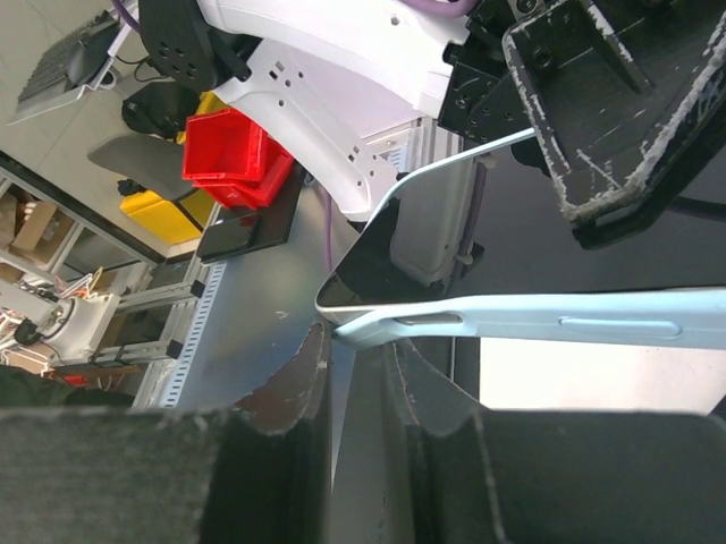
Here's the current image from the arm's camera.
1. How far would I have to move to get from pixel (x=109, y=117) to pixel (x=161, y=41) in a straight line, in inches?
106.2 in
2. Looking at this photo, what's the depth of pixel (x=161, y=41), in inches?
12.4 in
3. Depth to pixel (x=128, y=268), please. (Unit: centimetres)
272.4 cm
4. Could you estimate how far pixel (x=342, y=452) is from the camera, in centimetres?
51.4 cm
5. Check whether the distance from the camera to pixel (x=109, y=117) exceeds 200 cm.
yep
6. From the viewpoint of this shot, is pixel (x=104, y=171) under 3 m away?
yep
